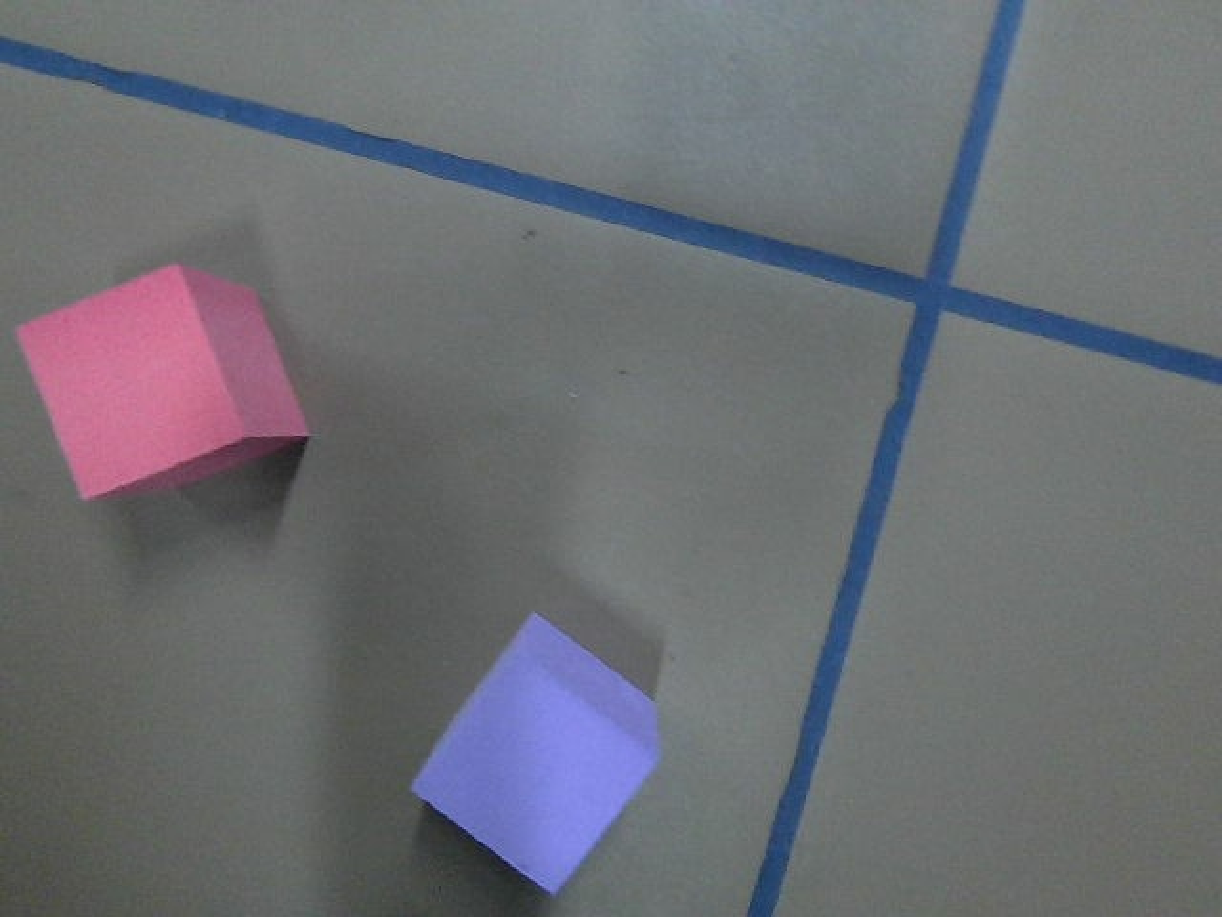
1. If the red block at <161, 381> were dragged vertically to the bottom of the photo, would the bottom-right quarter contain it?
no
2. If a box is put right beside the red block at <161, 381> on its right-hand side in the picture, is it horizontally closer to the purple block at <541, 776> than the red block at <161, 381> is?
yes
